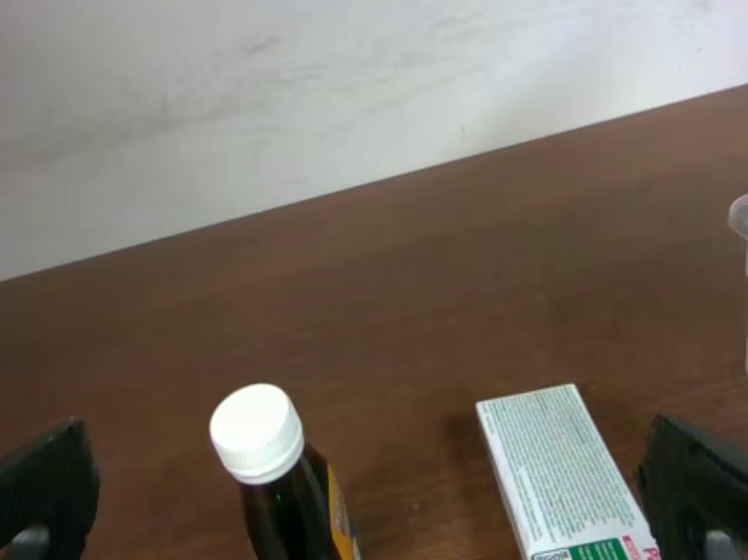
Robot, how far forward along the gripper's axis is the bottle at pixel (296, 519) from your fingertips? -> 5.7 centimetres in the pointing direction.
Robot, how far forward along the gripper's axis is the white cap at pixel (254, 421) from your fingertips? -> 6.2 centimetres in the pointing direction.
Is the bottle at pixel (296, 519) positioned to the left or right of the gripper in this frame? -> Should be left.
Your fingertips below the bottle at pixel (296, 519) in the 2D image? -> Nope.
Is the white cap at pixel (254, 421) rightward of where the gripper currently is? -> Nope
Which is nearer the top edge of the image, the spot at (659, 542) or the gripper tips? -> The gripper tips are nearer the top of the image than the spot at (659, 542).
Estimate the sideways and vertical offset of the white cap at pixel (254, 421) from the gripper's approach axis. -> Move the gripper 3.6 centimetres left and 5.2 centimetres down.
